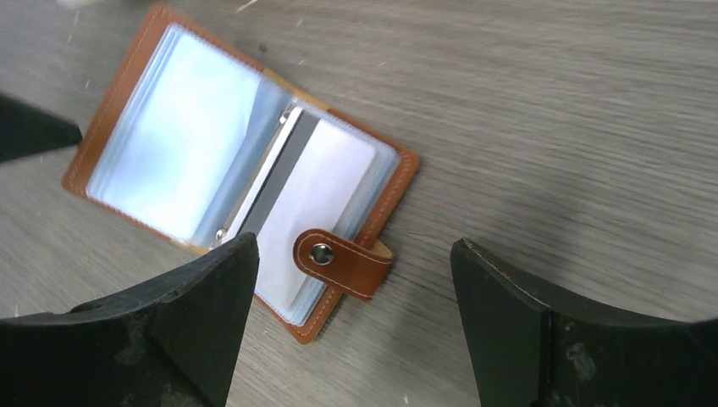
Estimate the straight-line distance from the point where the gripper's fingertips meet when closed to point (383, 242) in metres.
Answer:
0.029

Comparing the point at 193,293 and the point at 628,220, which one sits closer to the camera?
the point at 193,293

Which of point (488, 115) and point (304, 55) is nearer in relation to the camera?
point (488, 115)

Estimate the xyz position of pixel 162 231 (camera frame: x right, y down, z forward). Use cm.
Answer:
(-10.1, 1.3, 18.6)

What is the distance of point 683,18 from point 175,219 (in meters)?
0.238

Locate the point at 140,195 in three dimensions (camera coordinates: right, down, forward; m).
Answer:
(-0.111, -0.005, 0.182)

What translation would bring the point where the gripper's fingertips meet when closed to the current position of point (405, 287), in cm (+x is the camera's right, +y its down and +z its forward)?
(2.3, 2.1, 1.8)

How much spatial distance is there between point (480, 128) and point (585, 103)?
0.139ft

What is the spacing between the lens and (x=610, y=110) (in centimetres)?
14.7

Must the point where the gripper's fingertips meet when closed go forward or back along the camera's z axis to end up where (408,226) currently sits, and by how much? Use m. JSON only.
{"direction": "forward", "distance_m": 0.022}

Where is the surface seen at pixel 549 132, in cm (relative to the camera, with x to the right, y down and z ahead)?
(8.0, -3.0, 15.4)

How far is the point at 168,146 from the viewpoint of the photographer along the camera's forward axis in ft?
0.591

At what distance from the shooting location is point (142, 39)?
0.572ft

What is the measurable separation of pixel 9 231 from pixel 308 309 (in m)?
0.300

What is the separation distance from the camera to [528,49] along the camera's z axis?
0.535 feet

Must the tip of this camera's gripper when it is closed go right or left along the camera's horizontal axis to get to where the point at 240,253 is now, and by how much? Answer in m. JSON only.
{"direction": "left", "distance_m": 0.040}

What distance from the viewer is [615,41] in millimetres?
150

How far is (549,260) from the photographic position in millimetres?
146

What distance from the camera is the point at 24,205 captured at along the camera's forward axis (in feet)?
0.986

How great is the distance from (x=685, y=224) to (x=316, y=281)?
146 millimetres

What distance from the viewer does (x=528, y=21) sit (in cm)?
16.5

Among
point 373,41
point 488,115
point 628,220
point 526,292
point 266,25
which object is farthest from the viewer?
point 266,25

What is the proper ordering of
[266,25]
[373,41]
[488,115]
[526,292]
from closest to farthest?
[526,292] → [488,115] → [373,41] → [266,25]

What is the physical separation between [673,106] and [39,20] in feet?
1.602

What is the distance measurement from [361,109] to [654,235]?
137mm

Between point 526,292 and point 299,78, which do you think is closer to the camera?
point 526,292

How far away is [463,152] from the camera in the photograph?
6.58 inches
